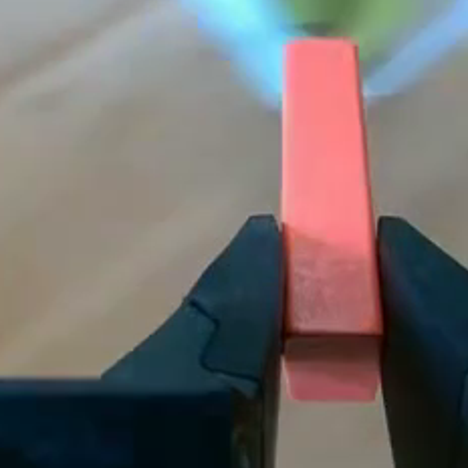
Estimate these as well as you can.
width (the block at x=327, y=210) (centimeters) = 1.3
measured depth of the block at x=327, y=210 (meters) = 0.097
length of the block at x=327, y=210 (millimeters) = 62
